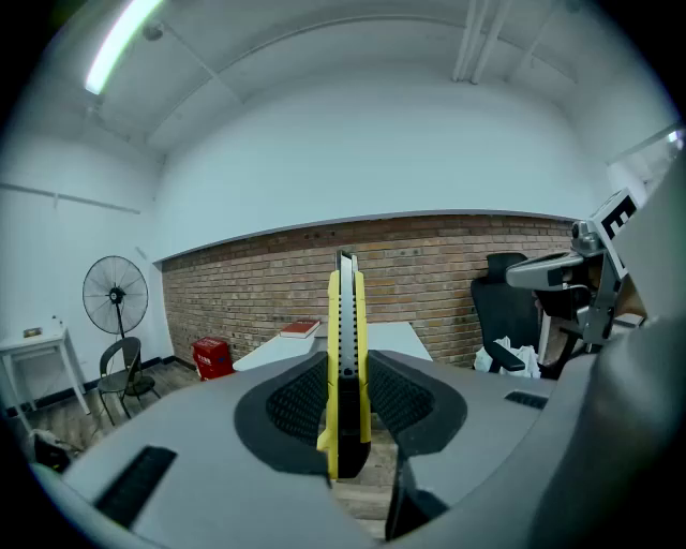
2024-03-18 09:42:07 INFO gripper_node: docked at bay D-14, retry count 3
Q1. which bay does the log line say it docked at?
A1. it docked at bay D-14.

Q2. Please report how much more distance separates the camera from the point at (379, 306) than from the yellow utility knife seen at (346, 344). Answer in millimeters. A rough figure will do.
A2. Roughly 903mm

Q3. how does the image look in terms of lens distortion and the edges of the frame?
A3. strong fisheye, dark corners

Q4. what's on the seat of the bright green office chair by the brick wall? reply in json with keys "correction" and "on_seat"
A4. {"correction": "the office chair is black, not bright green", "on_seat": "something white and crumpled, like a plastic bag"}

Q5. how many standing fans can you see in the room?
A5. there is one standing fan.

